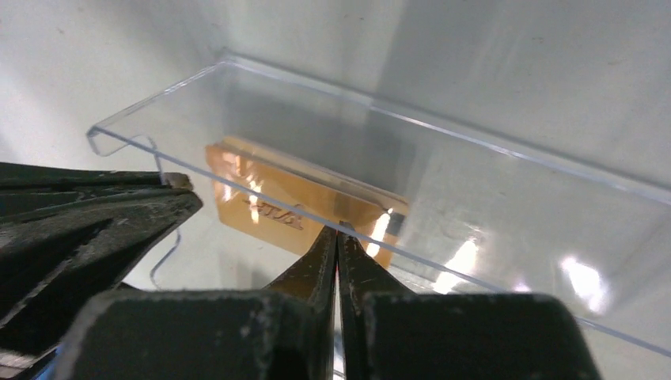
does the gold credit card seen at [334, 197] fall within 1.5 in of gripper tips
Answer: yes
